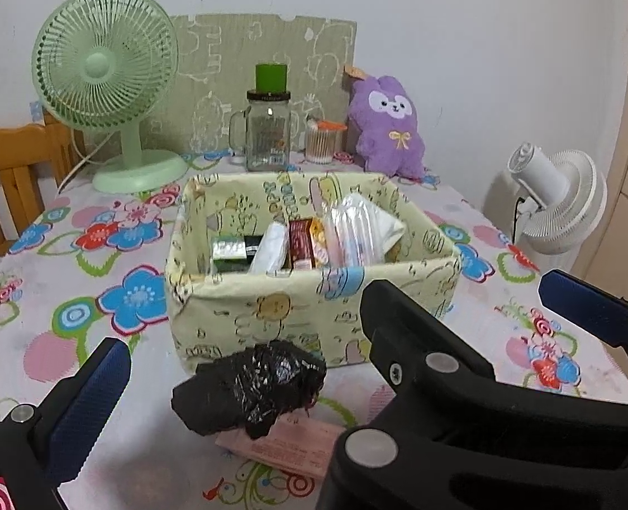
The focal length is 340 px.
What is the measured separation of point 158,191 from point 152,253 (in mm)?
175

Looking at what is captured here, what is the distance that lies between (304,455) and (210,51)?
0.646 metres

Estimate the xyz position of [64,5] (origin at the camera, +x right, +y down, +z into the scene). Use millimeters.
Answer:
(-309, -324, 264)

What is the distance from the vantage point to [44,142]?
50.3 cm

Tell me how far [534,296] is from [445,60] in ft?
1.847

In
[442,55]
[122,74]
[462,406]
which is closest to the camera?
[462,406]

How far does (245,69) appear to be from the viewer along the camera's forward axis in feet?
1.904

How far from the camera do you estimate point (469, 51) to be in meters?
0.639

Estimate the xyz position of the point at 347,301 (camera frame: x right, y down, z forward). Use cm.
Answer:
(2.1, 2.8, 21.0)

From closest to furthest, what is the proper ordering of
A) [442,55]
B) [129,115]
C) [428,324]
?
1. [428,324]
2. [129,115]
3. [442,55]

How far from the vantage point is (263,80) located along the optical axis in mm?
486

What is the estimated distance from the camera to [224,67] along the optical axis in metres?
0.569

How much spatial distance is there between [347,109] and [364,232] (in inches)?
19.02

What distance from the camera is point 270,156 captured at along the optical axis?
53.7 centimetres

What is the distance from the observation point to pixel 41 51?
290mm

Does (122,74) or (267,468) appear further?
(122,74)

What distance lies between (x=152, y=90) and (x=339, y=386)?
0.427 meters

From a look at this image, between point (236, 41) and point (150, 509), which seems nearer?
point (150, 509)

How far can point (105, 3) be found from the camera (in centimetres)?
28.7

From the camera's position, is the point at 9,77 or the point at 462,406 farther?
the point at 9,77

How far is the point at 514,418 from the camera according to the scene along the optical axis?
0.046m

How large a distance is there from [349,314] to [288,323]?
0.130ft

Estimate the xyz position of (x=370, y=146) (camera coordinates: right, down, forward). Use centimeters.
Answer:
(10.5, -19.3, 59.0)
